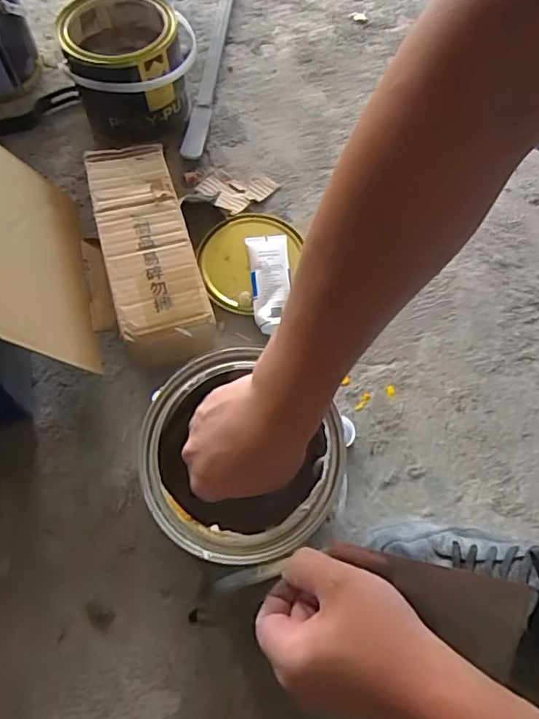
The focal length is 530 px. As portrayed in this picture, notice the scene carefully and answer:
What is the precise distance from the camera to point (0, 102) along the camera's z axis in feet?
2.541

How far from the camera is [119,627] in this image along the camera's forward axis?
0.531 metres

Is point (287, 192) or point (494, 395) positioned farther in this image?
point (287, 192)

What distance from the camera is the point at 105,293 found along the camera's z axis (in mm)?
612

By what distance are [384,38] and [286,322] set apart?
0.786m

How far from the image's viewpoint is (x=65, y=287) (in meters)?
0.558

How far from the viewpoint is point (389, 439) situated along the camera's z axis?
0.598 meters

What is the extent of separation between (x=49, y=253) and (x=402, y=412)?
0.421 metres

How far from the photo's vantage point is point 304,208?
712 millimetres

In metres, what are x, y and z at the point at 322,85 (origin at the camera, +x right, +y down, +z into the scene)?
(0.089, -0.461, 0.816)

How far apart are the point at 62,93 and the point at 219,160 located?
27.0 cm

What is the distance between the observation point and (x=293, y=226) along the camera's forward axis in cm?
70.6

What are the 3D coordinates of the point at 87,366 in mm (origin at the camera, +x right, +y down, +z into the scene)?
(-175, 1, 530)

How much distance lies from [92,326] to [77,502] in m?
0.174

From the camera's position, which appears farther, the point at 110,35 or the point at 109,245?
the point at 110,35

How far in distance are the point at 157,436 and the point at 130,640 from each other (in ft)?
0.682

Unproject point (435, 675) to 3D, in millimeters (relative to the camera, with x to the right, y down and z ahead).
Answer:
(90, 164, 316)

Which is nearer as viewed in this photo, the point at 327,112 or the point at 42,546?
the point at 42,546

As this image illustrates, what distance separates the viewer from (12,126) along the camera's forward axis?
0.745 metres

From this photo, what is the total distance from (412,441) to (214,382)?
25.7 centimetres

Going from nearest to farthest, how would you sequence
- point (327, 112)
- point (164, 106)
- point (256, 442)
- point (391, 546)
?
point (256, 442) < point (391, 546) < point (164, 106) < point (327, 112)

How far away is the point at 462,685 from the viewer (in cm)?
31.3

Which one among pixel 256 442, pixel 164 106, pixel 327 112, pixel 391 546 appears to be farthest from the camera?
pixel 327 112
